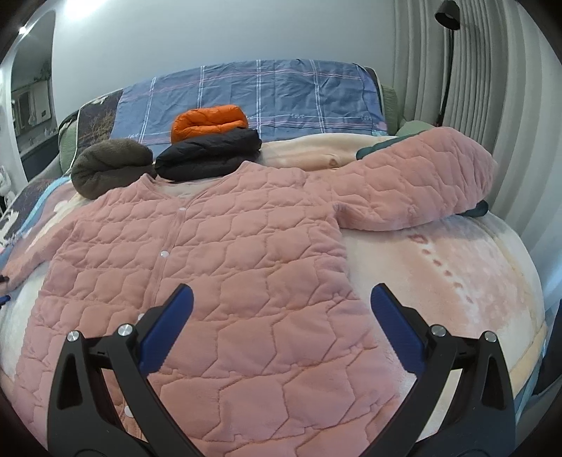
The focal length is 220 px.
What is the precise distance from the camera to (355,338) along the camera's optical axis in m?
0.16

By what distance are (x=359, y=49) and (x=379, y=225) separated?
1399 millimetres

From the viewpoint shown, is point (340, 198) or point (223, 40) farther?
point (223, 40)

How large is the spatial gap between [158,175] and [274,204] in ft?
0.97

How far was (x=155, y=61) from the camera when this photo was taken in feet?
2.88

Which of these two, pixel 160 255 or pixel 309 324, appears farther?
pixel 160 255

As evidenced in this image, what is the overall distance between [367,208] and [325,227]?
0.08 meters

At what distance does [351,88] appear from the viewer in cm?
96.8

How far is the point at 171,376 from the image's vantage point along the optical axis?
133mm

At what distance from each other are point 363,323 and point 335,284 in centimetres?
4.7

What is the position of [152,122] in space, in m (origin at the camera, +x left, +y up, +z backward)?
(0.679, 0.532, -0.908)

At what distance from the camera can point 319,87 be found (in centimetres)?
96.4

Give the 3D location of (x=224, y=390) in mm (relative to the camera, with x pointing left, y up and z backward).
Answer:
(44, -133, -129)

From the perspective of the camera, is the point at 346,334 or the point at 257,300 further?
the point at 257,300

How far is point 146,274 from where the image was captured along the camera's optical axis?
0.726 ft

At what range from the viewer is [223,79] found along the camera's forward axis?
36.64 inches

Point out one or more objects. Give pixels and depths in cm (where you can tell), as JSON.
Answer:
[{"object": "blue plaid cover", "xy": [263, 91], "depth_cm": 95.3}, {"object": "brown fleece", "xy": [112, 165], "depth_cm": 42.8}, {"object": "floor lamp", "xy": [449, 16]}, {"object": "pink quilted jacket", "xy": [218, 253], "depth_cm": 25.0}, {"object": "black jacket", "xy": [210, 154], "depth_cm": 44.5}]

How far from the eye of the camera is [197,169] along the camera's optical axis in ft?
1.42
